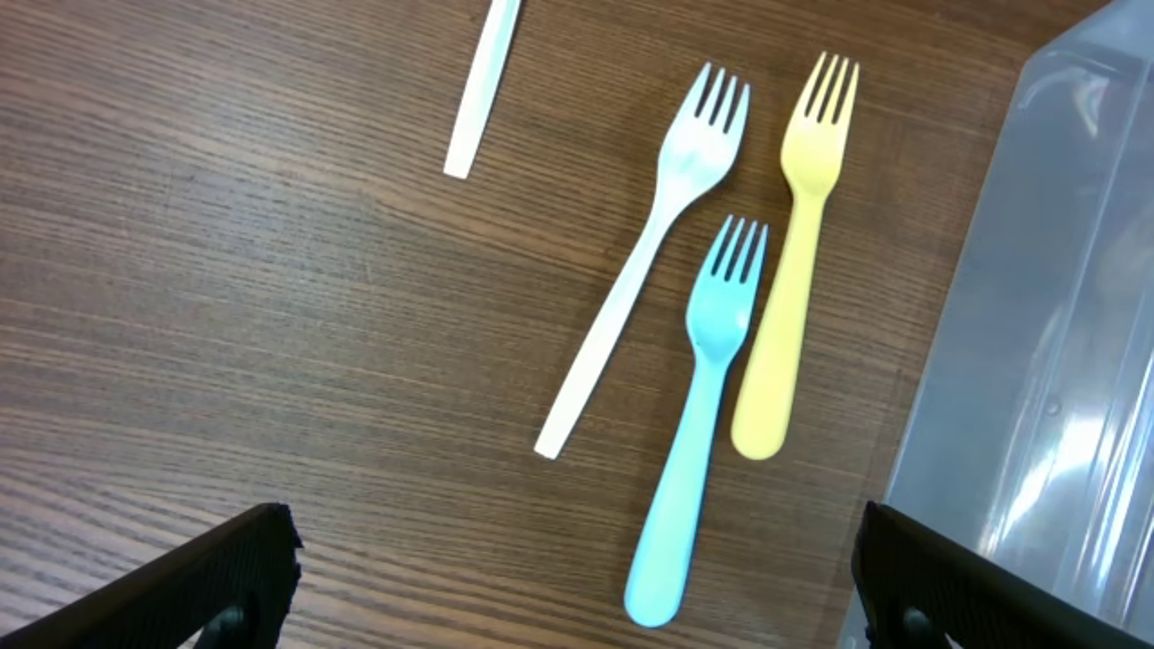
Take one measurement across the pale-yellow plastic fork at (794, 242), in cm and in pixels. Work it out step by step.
True size ≈ 16.8 cm
Endpoints: (752, 459), (831, 57)
Size in the image = √((831 − 752)² + (459 − 57)²) = 410 px
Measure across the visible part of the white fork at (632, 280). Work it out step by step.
True size ≈ 16.6 cm
Endpoints: (546, 454), (735, 77)
Size in the image = √((735 − 546)² + (454 − 77)²) = 422 px
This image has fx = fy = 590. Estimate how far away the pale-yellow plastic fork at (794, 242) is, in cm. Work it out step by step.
Distance from the camera = focal length × true size / size in the image = 590 × 16.8 / 410 = 24.2 cm
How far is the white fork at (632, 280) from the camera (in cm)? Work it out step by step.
Distance from the camera = focal length × true size / size in the image = 590 × 16.6 / 422 = 23.2 cm
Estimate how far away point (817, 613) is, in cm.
23.5
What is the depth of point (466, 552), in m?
0.219
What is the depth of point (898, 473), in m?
0.241
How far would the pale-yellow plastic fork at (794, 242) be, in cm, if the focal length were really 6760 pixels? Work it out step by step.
Distance from the camera = focal length × true size / size in the image = 6760 × 16.8 / 410 = 277.0 cm
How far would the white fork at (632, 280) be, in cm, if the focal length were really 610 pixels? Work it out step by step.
Distance from the camera = focal length × true size / size in the image = 610 × 16.6 / 422 = 24.0 cm
